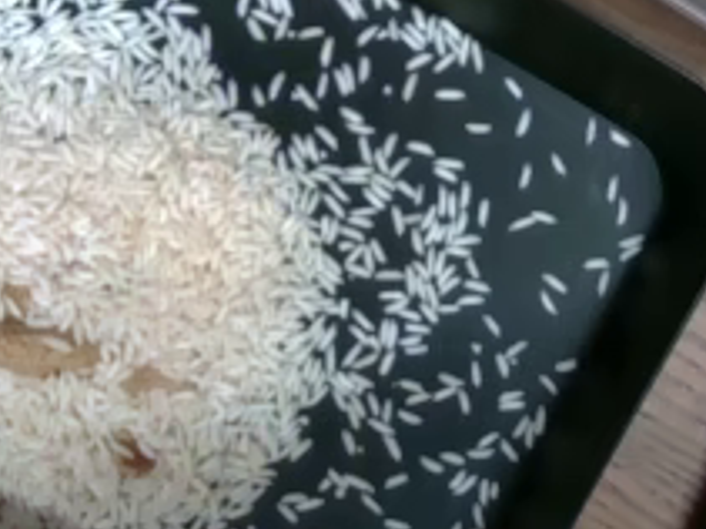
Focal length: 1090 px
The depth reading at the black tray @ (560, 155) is 26.6 cm.
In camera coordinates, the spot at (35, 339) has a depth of 27.4 cm.
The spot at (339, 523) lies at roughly 27.0 cm from the camera.
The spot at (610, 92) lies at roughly 25.6 cm from the camera.
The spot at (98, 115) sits 27.3 cm from the camera.
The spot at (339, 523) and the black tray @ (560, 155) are 10.5 cm apart.
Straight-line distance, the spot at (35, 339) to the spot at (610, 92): 14.6 cm.
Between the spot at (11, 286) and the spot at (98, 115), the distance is 4.4 cm.
